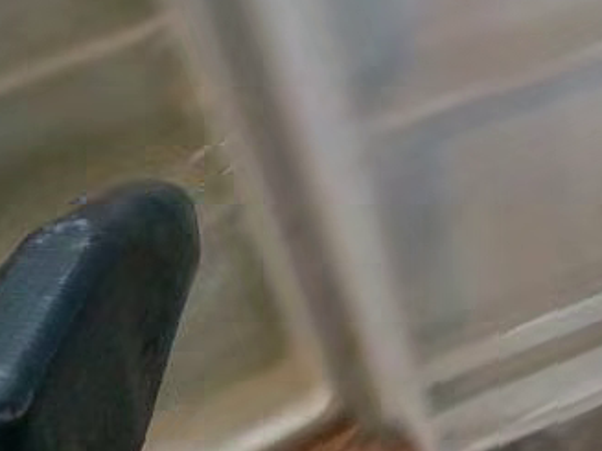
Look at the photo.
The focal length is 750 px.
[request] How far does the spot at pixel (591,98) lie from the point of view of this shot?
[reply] 529mm
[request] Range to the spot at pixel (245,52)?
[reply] 502mm
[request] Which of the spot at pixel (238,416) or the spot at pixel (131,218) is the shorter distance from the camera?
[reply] the spot at pixel (131,218)
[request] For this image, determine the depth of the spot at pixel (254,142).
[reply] 540mm
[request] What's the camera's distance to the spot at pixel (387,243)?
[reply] 543mm
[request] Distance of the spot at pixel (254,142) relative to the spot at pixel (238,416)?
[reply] 386mm
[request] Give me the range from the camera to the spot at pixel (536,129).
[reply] 530mm
